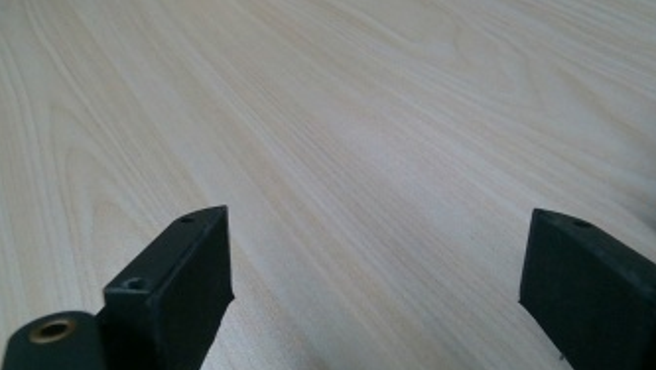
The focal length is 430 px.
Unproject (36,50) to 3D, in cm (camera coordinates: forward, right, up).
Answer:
(26.8, -18.0, 8.3)

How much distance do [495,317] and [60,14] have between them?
32.3cm

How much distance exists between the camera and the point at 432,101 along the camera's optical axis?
0.601ft

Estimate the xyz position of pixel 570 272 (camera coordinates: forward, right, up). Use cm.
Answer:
(7.8, 4.5, -1.6)

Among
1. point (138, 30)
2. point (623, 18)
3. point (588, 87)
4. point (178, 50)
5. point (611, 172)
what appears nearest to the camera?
point (611, 172)

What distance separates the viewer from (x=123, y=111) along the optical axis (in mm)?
215

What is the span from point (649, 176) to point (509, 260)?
0.196ft

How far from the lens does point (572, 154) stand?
154 mm

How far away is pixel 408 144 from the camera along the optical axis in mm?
171

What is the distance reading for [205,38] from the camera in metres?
0.243

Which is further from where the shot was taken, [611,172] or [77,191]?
[77,191]

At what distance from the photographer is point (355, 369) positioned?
4.80 inches

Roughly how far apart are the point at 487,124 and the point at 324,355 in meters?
0.108

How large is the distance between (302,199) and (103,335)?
10.2 cm

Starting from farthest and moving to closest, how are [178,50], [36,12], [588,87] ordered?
[36,12] > [178,50] > [588,87]

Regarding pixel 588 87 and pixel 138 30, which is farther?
pixel 138 30

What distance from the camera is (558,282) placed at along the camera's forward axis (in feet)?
0.269

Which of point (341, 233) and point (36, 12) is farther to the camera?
point (36, 12)

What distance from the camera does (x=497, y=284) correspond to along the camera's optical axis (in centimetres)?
13.0

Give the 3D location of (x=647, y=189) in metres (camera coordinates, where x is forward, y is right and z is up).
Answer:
(0.141, 0.107, -0.002)

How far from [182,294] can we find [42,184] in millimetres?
160

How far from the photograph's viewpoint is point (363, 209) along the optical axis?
155mm

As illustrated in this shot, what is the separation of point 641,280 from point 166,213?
0.505ft
